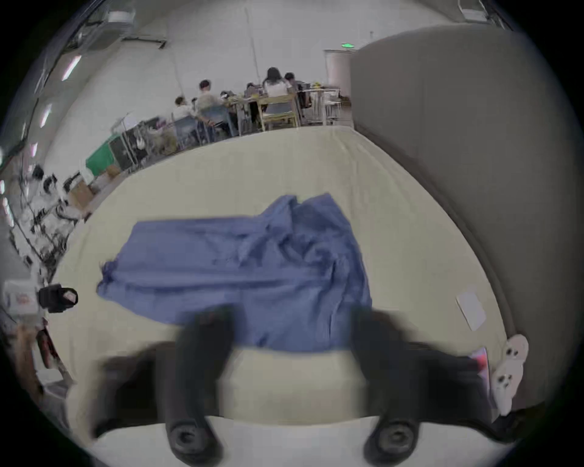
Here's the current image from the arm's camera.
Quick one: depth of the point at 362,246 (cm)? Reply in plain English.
Seen from the camera, the point at 362,246 lies at a depth of 30.8 cm.
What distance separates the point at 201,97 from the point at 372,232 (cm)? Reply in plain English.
Going straight from the point at 201,97 to the point at 372,232 covers 313.7 cm.
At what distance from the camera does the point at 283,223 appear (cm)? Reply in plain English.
The z-distance from the camera to the point at 283,223 is 33.8 cm.
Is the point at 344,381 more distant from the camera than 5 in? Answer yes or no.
Yes.
